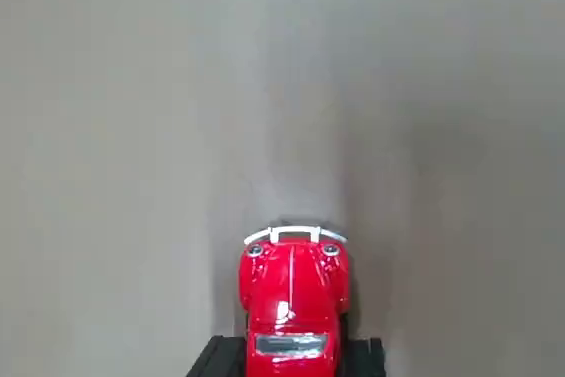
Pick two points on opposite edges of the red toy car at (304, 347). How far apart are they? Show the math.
True size ≈ 3.1 cm
Edge pixels: (247, 347), (340, 347)
Apparent size = 340 − 247 = 93 px
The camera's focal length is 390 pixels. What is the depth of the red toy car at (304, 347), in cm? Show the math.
Depth = focal length × true size ÷ apparent size = 390 × 3.1 ÷ 93 = 13.0 cm
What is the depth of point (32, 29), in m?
0.177
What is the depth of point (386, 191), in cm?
16.8
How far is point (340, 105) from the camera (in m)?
0.167
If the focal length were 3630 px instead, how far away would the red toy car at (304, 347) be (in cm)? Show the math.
Depth = focal length × true size ÷ apparent size = 3630 × 3.1 ÷ 93 = 121.0 cm
